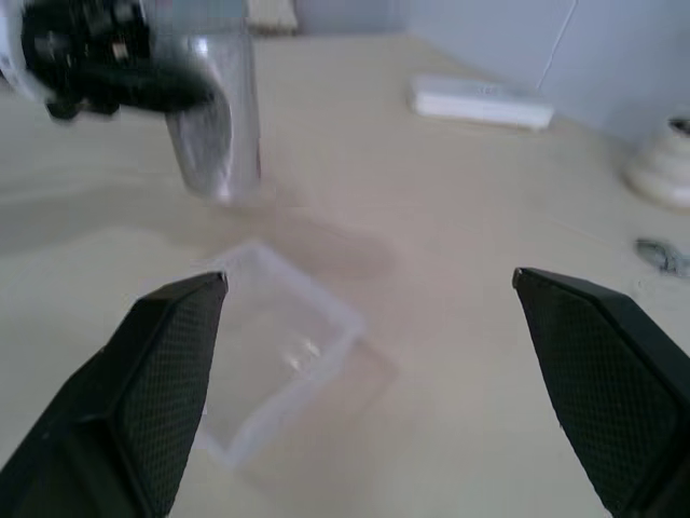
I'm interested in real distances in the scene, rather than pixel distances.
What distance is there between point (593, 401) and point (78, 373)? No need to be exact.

3 inches

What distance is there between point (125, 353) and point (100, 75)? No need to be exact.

8 inches

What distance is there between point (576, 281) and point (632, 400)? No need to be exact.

1 inch

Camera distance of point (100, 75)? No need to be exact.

9 inches

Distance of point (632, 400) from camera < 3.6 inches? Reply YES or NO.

YES

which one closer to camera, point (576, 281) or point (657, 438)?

point (657, 438)

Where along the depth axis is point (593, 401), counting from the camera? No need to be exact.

3 inches

